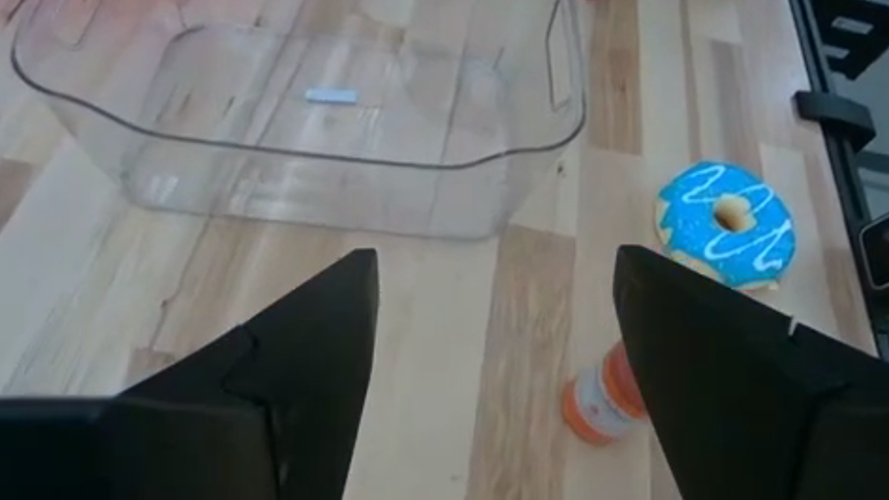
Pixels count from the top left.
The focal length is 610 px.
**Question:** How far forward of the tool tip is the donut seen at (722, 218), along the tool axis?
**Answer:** 24.3 centimeters

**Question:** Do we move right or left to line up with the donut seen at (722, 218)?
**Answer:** right

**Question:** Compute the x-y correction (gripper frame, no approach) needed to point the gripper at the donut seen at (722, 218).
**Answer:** right 15.6 centimeters / down 10.1 centimeters

